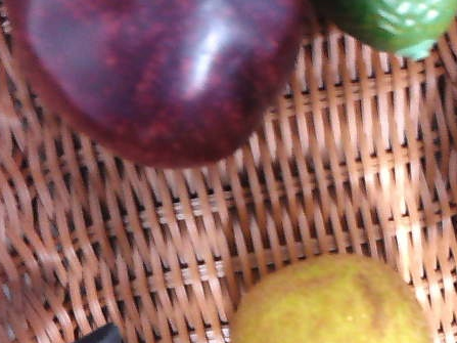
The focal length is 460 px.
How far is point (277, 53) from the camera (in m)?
0.09
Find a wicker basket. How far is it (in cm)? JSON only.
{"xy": [368, 180], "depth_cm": 15.1}
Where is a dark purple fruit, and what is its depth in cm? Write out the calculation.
Pixel: (153, 57)
Edge pixels: (26, 71), (290, 71)
Span in the image = 290 − 26 = 264 px
Real span ≈ 5.2 cm
Depth = focal length × real span / span in the image = 460 × 5.2 / 264 = 9.1 cm
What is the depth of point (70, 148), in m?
0.14
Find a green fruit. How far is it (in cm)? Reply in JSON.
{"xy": [394, 6], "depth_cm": 10.4}
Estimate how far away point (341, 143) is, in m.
0.15
